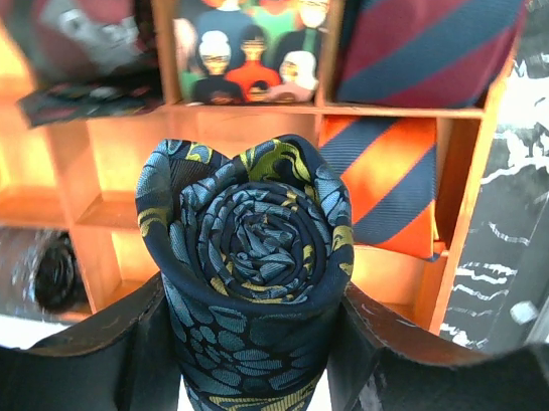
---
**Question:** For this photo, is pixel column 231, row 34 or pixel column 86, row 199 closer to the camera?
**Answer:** Pixel column 231, row 34.

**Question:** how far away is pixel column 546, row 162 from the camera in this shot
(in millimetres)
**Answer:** About 254 millimeters.

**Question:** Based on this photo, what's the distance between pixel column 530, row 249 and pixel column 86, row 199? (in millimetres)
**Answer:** About 323 millimeters.

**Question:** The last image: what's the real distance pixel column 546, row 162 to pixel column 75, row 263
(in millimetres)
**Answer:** About 339 millimeters.

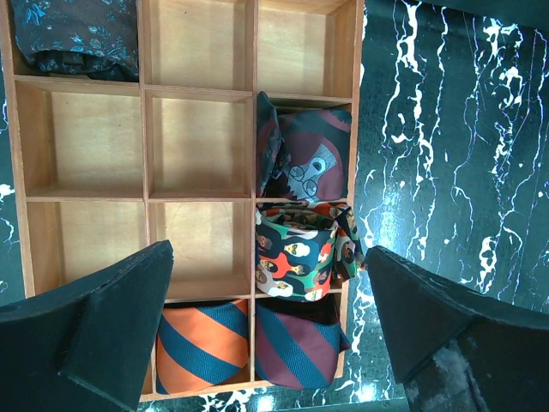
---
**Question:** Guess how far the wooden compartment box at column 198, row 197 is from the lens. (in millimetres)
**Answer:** About 266 millimeters.

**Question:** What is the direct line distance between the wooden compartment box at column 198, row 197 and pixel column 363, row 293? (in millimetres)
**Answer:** About 212 millimeters.

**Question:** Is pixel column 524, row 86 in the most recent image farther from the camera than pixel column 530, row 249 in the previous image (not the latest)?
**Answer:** Yep.

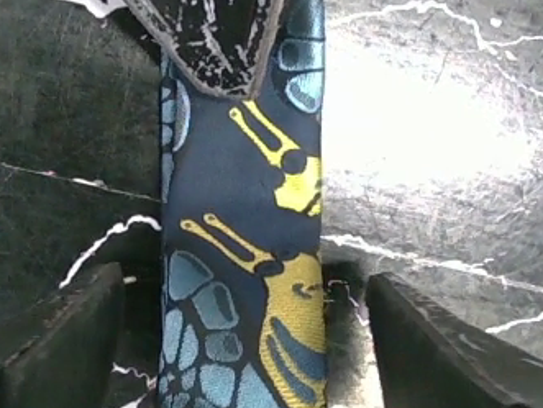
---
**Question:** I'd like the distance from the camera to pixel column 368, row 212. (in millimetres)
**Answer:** About 158 millimeters.

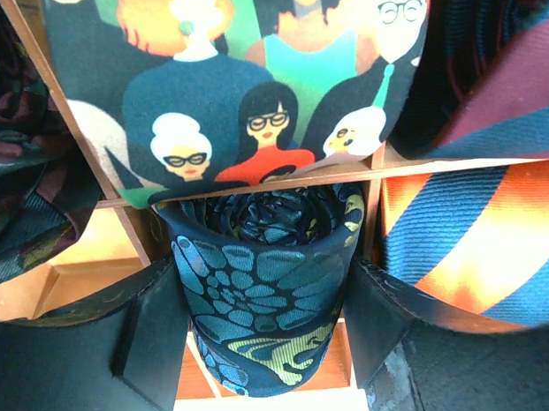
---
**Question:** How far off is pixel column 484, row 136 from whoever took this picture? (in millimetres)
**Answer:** About 81 millimeters.

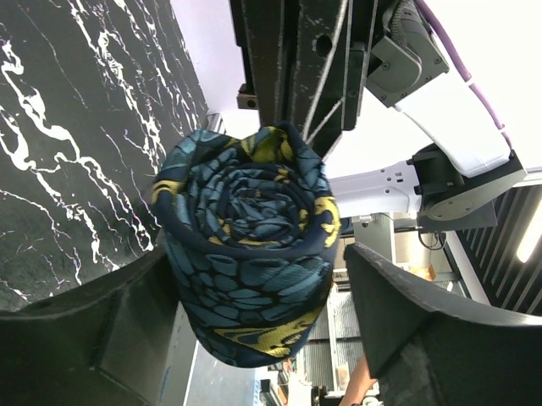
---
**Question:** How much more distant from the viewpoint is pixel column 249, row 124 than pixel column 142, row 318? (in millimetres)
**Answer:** About 666 millimeters.

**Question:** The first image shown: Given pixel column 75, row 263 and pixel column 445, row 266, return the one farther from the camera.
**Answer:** Pixel column 75, row 263.

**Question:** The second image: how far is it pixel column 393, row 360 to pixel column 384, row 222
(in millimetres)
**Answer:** About 253 millimeters.

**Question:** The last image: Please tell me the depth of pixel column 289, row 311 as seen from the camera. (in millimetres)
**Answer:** About 100 millimeters.

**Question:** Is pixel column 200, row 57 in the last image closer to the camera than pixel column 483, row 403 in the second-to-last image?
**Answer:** Nope.

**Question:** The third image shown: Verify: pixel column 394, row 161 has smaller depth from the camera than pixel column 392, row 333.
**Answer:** Nope.

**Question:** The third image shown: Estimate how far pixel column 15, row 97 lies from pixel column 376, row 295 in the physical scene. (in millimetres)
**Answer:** About 94 millimeters.

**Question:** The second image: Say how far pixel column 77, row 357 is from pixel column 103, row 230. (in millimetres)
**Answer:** About 240 millimeters.

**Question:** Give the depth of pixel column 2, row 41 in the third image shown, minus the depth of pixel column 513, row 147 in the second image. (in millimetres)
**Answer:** -237 millimeters.

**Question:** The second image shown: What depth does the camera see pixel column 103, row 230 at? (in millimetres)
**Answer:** About 294 millimeters.

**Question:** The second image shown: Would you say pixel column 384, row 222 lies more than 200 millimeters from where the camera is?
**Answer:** Yep.

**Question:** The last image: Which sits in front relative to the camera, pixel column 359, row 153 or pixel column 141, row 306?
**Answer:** Pixel column 141, row 306.

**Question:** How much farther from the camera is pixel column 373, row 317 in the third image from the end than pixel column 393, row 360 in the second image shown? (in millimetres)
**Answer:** 33 millimeters.

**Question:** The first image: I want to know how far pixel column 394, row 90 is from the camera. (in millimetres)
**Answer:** About 187 millimeters.

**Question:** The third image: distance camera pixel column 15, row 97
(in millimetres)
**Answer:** About 144 millimeters.

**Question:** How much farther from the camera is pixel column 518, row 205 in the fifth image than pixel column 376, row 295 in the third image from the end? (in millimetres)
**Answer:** 2903 millimeters.

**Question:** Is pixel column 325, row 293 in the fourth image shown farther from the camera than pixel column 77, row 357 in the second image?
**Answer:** Yep.

